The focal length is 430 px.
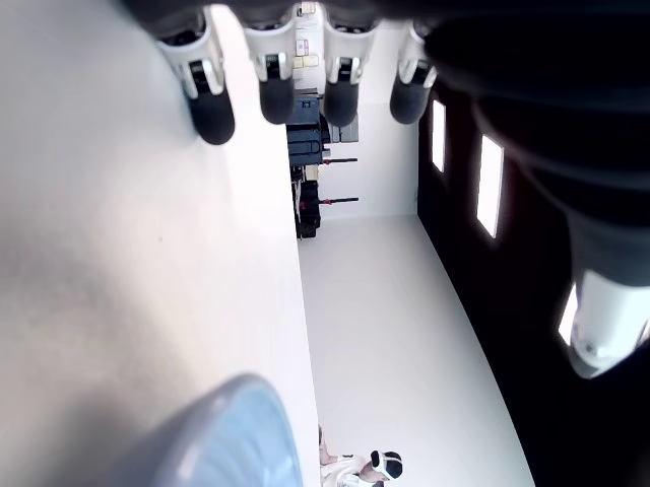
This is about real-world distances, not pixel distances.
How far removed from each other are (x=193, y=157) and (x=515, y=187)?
284.9 centimetres

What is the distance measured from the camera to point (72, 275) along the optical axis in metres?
0.056

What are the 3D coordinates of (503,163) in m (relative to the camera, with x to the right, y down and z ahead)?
(1.258, -0.615, 2.721)

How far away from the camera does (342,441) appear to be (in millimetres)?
2617

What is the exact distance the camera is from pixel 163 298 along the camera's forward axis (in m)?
0.093

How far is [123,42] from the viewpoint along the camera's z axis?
66 millimetres

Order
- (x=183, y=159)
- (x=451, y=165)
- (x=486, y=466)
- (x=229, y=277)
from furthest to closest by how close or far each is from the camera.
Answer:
(x=451, y=165), (x=486, y=466), (x=229, y=277), (x=183, y=159)

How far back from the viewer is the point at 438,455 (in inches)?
97.42

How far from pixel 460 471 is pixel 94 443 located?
2.853 meters

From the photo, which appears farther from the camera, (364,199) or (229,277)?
(364,199)

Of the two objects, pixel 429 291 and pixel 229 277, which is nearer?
pixel 229 277

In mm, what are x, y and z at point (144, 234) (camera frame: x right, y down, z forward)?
(-38, -4, 83)

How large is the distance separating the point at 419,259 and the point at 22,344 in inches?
157.54

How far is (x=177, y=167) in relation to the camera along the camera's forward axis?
0.103m

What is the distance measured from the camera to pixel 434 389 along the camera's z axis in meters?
2.879

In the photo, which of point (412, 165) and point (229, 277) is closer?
point (229, 277)

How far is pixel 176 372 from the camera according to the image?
3.86 inches

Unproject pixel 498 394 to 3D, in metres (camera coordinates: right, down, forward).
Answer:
(1.282, 1.050, 2.773)

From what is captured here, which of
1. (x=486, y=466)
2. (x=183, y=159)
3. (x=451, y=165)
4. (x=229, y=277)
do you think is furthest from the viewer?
(x=451, y=165)

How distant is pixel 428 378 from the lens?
116.16 inches

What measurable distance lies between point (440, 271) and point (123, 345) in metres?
3.890

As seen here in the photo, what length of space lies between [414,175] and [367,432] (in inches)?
103.06

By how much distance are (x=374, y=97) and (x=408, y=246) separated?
4.849 ft
